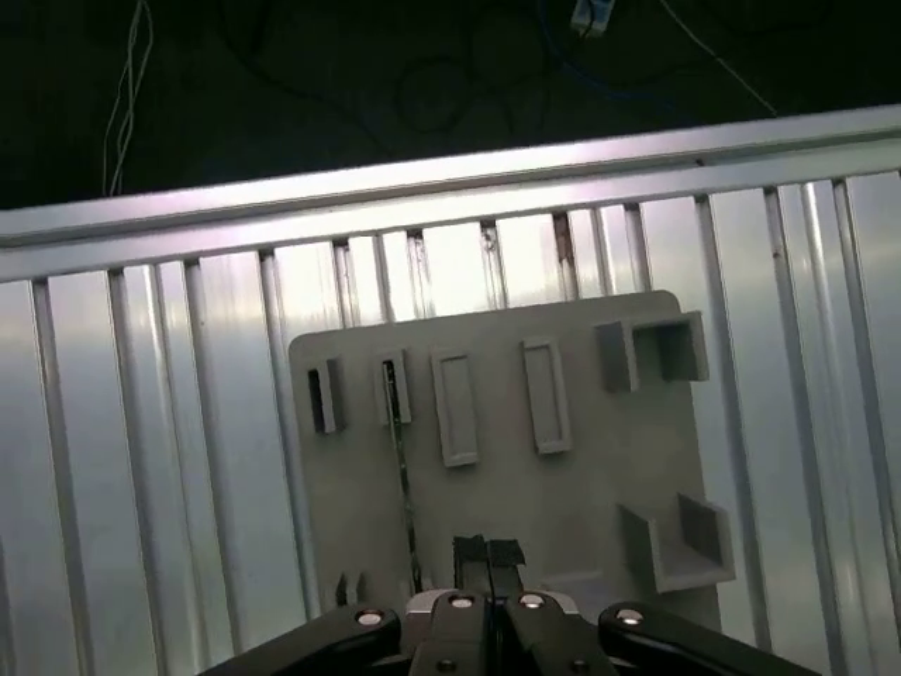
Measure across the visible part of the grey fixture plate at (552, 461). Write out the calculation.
Real span ~ 20.5 cm
Edges: (310, 504), (697, 456)
Apparent span = sqrt((697 - 310)**2 + (504 - 456)**2) = 390 px
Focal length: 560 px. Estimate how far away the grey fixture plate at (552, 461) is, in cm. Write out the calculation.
Distance = focal length * real span / apparent span = 560 * 20.5 / 390 = 29.4 cm
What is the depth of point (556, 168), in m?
0.303
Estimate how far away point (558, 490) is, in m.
0.290
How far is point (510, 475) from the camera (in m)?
0.290
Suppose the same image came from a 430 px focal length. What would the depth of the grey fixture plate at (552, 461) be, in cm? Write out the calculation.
Distance = focal length * real span / apparent span = 430 * 20.5 / 390 = 22.6 cm
